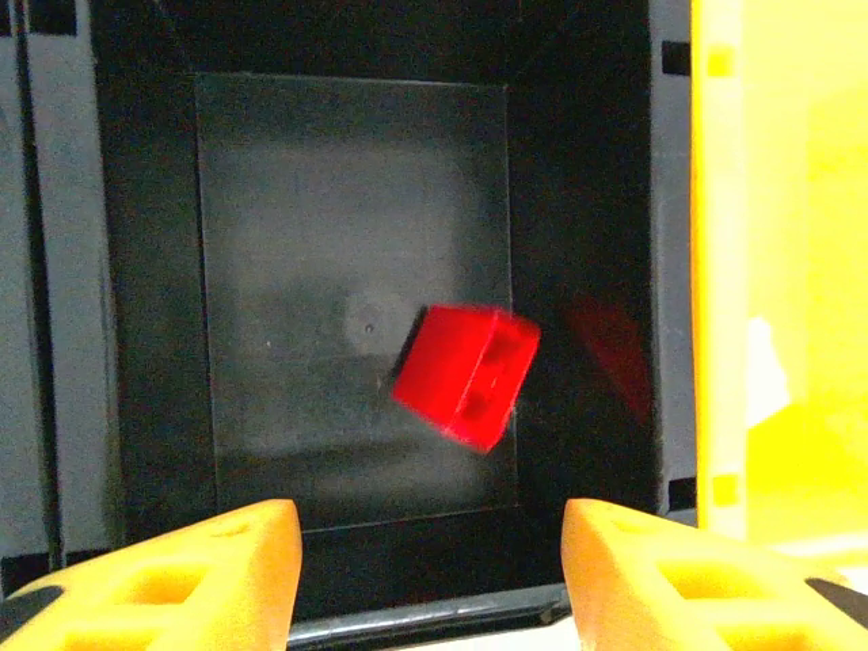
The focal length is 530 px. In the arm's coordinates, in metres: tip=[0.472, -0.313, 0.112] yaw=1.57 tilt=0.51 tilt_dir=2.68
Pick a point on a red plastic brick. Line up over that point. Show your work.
Red plastic brick: pixel (471, 353)
Spot straight below the gripper: (367, 437)
Error right in the picture: about 0.023 m
Error up in the picture: about 0.028 m
Picture right, in the arm's axes = (cos(yaw), sin(yaw)) = (cos(1.57), sin(1.57)) = (0.001, 1.000)
Picture up, in the arm's axes = (-sin(yaw), cos(yaw)) = (-1.000, 0.001)
Move = error right * picture right + error up * picture up = 0.023 * (0.001, 1.000) + 0.028 * (-1.000, 0.001) = (-0.028, 0.023) m
Target = tip + move = (0.472, -0.313) + (-0.028, 0.023) = (0.444, -0.290) m
Distance to move = sqrt((-0.028)^2 + 0.023^2) = 0.036 m
Already lined up (within 0.02 m)? 0.036 >= 0.02, so no
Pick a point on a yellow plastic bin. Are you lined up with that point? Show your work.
Yellow plastic bin: pixel (779, 67)
Spot straight below the gripper: (367, 437)
Error right in the picture: about 0.147 m
Error up in the picture: about 0.127 m
Picture right, in the arm's axes = (cos(yaw), sin(yaw)) = (cos(1.57), sin(1.57)) = (0.001, 1.000)
Picture up, in the arm's axes = (-sin(yaw), cos(yaw)) = (-1.000, 0.001)
Move = error right * picture right + error up * picture up = 0.147 * (0.001, 1.000) + 0.127 * (-1.000, 0.001) = (-0.127, 0.147) m
Target = tip + move = (0.472, -0.313) + (-0.127, 0.147) = (0.345, -0.166) m
Distance to move = sqrt((-0.127)^2 + 0.147^2) = 0.194 m
Lined up (within 0.02 m)? 0.194 >= 0.02, so no
